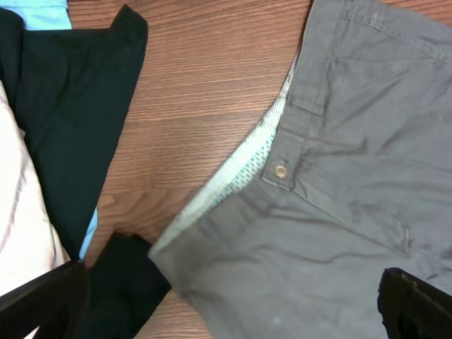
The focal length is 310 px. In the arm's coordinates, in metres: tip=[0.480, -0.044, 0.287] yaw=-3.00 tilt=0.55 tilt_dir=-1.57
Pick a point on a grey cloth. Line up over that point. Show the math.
Grey cloth: pixel (392, 186)
Where the gripper would land: (214, 216)
Offset right in the picture ≈ 0.235 m
Offset up in the picture ≈ 0.039 m
Picture right, in the arm's axes = (cos(yaw), sin(yaw)) = (cos(-3.00), sin(-3.00)) = (-0.990, -0.141)
Picture up, in the arm's axes = (-sin(yaw), cos(yaw)) = (0.141, -0.990)
Move = offset right × picture right + offset up × picture up = 0.235 × (-0.990, -0.141) + 0.039 × (0.141, -0.990) = (-0.227, -0.072) m
Target = tip + move = (0.480, -0.044) + (-0.227, -0.072) = (0.253, -0.116) m
Distance to move = √((-0.227)² + (-0.072)²) = 0.238 m
Lined up before the move (within 0.02 m)? 0.238 ≥ 0.02, so no
